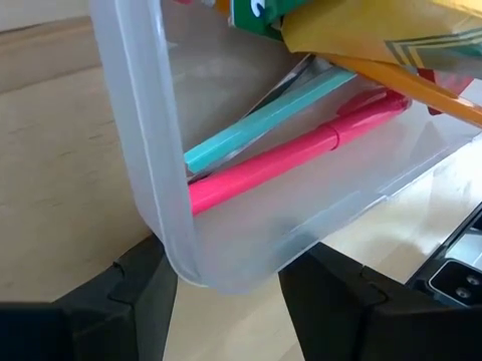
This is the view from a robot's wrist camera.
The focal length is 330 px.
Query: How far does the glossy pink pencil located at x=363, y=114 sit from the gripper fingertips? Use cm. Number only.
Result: 6.5
